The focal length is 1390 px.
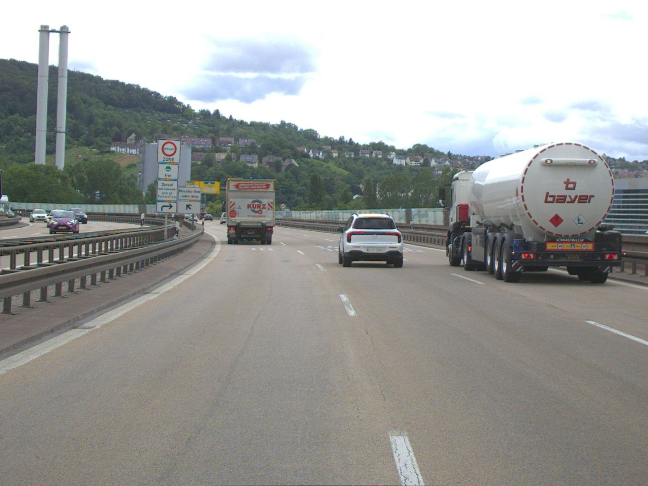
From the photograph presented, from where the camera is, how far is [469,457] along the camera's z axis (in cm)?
901

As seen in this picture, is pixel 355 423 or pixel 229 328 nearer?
pixel 355 423

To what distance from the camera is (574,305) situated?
25.3m

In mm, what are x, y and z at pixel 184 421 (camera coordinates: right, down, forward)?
(-1050, 1337, 10438)

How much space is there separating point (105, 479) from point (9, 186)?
4545cm

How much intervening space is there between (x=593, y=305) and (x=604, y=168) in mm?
7302

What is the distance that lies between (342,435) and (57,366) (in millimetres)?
5093

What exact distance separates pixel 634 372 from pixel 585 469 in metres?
5.92

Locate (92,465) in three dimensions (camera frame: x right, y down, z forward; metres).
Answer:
(-1.42, 1.36, 8.56)

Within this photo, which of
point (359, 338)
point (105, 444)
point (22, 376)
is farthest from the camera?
point (359, 338)

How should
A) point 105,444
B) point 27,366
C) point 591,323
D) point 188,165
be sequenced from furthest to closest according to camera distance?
point 188,165 → point 591,323 → point 27,366 → point 105,444

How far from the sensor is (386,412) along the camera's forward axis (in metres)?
11.0

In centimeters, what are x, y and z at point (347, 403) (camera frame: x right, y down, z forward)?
(19, 132, 1148)

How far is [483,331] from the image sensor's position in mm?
19337

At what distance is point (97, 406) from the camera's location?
1116cm

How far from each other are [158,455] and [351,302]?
1628 cm

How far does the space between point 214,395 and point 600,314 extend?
12347mm

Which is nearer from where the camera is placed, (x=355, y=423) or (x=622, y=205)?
(x=355, y=423)

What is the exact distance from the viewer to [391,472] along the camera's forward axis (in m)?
8.44

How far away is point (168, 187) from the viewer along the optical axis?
1927 inches

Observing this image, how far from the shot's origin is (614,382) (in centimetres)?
1341

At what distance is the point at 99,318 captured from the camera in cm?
2035

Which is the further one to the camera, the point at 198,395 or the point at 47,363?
the point at 47,363
